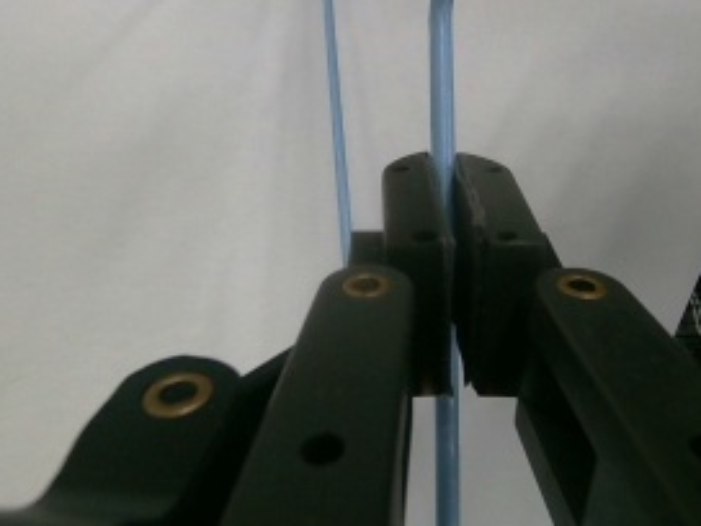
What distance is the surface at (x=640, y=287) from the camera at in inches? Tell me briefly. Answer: Estimated at 10.8 inches.
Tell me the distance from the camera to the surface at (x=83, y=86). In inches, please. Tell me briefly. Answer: 9.3 inches.
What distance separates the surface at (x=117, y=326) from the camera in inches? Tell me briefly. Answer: About 8.4 inches.
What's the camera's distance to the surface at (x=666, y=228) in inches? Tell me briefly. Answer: I'd estimate 11.4 inches.
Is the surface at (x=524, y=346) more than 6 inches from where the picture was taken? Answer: No
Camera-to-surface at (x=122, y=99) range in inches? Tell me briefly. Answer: Close to 9.4 inches.
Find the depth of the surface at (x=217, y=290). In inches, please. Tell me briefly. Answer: Depth: 8.9 inches.
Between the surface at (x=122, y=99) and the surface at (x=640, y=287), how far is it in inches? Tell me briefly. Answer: About 10.1 inches.
